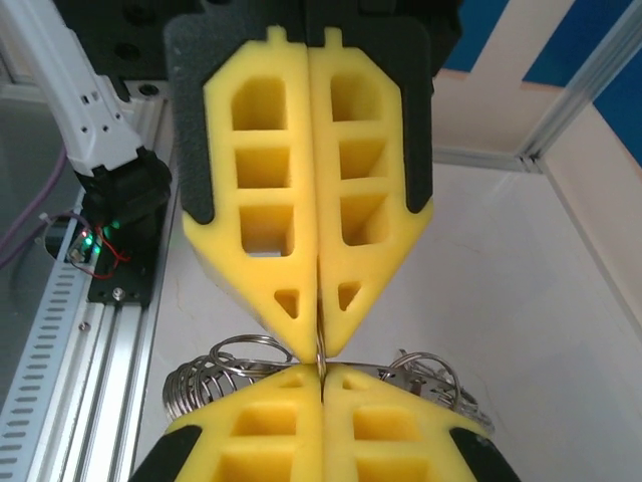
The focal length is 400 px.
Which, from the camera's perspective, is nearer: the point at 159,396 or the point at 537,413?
the point at 159,396

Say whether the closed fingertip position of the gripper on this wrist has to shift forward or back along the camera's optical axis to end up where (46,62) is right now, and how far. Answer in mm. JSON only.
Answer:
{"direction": "forward", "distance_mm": 237}

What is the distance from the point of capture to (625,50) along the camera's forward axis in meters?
0.677

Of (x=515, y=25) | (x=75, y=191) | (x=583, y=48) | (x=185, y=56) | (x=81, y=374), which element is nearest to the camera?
(x=185, y=56)

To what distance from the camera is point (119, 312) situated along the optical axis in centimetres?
46.5

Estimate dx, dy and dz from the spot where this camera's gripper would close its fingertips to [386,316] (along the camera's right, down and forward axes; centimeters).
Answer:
(9.0, 6.9, 44.1)

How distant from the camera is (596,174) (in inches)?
28.94

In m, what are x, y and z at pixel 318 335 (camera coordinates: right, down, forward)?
(0.000, 0.020, 0.082)

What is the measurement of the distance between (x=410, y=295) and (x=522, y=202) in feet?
1.113

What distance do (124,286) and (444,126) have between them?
66.9cm

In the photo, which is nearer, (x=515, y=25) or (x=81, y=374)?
(x=81, y=374)

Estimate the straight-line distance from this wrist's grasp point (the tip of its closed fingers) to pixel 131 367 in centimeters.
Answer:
40.9

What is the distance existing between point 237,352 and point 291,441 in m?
0.424

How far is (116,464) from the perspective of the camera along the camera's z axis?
14.86 inches

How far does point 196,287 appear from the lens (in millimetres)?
500

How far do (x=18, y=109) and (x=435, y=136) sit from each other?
29.61 inches

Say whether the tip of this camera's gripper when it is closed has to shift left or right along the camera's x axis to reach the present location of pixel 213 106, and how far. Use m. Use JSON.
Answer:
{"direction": "left", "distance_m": 0.021}

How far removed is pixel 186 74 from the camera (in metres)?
0.072

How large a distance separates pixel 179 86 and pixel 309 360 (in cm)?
5.9

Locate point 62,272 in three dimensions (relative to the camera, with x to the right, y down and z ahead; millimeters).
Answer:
(-312, 38, 476)

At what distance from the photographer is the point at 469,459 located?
0.056 meters

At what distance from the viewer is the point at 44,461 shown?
367 millimetres

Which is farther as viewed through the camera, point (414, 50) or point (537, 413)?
point (537, 413)

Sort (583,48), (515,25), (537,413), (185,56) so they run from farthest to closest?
1. (583,48)
2. (515,25)
3. (537,413)
4. (185,56)

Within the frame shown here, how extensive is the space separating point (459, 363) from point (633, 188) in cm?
45.3

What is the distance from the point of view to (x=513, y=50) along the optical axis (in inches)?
27.08

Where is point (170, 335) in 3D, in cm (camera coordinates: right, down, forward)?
(-17.4, 11.1, 45.9)
